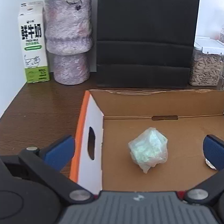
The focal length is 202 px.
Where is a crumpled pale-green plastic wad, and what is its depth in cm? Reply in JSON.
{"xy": [148, 149], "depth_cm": 29.3}
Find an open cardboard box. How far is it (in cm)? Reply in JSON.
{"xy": [168, 106], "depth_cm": 43.0}
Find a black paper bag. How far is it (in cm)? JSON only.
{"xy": [148, 25], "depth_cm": 49.0}
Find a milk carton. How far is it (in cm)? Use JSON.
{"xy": [33, 44], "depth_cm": 49.7}
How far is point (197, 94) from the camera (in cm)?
42.4
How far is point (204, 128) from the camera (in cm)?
41.6
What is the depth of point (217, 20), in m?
0.605
